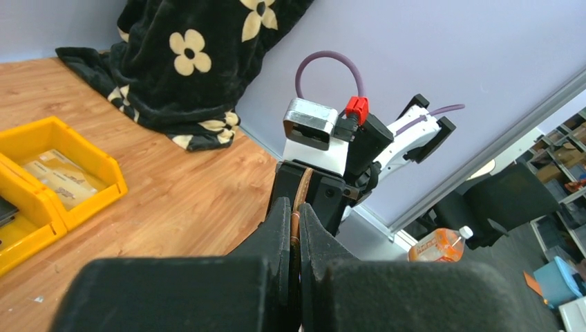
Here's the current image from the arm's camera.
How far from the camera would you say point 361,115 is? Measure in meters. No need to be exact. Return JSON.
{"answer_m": 0.26}
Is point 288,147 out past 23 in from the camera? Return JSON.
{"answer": false}
